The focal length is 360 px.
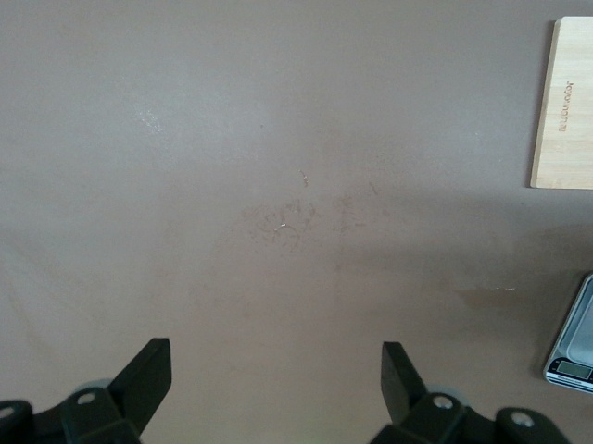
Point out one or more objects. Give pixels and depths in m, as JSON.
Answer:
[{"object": "board", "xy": [563, 101], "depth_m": 0.526}]

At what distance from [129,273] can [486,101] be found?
63.7 cm

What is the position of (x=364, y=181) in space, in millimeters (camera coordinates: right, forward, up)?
(103, 566, 70)

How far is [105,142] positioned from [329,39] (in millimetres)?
383

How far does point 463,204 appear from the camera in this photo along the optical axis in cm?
56.9

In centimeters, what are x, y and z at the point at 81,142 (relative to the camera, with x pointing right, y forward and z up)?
(-34.8, 56.8, 13.3)

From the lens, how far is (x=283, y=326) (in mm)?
619

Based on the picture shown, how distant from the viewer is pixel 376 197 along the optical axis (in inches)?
22.47

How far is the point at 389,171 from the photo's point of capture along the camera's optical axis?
56.2cm

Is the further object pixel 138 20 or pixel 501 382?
pixel 501 382

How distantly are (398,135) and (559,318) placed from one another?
414 millimetres

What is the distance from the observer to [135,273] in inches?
23.94

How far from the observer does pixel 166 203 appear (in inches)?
22.95

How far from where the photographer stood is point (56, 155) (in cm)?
57.3

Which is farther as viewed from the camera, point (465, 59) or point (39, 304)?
point (39, 304)

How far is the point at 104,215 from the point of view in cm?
58.9

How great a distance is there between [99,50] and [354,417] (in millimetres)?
745
